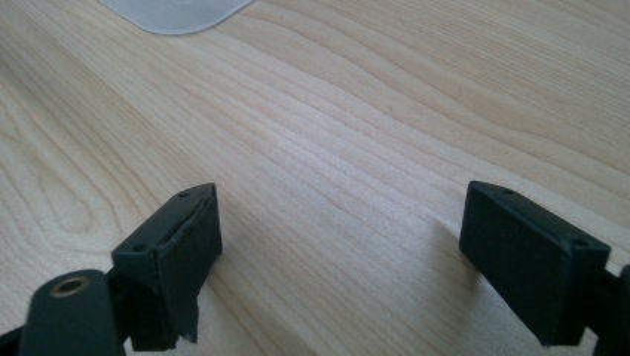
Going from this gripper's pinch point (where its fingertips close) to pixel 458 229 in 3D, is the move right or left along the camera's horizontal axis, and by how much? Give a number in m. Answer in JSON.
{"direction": "right", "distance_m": 0.039}

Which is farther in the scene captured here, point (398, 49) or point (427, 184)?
point (398, 49)

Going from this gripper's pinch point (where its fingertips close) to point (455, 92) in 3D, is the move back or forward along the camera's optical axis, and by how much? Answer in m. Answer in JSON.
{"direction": "forward", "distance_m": 0.022}

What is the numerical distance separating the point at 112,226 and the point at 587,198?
0.162 metres

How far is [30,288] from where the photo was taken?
96 millimetres

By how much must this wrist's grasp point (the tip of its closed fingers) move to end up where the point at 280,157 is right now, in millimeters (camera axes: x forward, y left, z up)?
(7, 21, 14)

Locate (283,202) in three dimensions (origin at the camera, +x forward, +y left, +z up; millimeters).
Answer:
(110, 11, -8)

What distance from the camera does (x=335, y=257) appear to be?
10.1 centimetres

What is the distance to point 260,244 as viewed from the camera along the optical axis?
0.339 ft

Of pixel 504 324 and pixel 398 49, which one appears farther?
pixel 398 49

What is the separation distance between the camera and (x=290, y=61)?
14.3 centimetres

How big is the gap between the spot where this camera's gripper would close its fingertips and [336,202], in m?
0.003

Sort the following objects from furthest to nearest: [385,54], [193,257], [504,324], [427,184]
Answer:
[385,54] > [427,184] > [504,324] > [193,257]

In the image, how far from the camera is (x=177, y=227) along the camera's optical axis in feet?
0.220

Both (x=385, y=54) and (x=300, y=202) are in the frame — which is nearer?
(x=300, y=202)

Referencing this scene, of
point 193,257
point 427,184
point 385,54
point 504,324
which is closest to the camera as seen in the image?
point 193,257

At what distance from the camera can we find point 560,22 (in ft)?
0.516

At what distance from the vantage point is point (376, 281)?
0.098 meters

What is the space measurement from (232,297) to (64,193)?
2.81 inches

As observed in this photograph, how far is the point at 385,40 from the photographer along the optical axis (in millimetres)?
150

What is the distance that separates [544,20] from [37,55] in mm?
240

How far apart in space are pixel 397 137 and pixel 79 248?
0.115 meters

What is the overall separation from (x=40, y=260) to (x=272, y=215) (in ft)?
0.241

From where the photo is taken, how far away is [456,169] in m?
0.117

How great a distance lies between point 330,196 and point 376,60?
0.233 feet

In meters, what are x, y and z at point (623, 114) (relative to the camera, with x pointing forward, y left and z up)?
(0.129, -0.124, 0.025)

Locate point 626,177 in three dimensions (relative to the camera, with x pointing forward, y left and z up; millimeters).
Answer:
(116, -113, 0)
